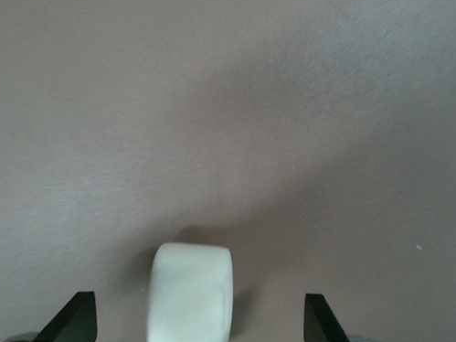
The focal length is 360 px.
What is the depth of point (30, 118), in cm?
17.9
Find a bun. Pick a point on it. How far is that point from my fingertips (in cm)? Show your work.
Where the fingertips would meet: pixel (199, 314), depth ~ 16.4 cm
Bun: pixel (190, 314), depth ~ 15.3 cm
Forward = object depth - fingertip depth = 15.3 - 16.4 = -1.1 cm
Right of the fingertips ~ -0.3 cm
Down from the fingertips ~ -0.4 cm
Total distance = sqrt(forward**2 + right**2 + down**2) = sqrt((-1.1)**2 + (-0.3)**2 + (-0.4)**2) = 1.2 cm
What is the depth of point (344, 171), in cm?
18.5
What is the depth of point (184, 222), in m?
0.186
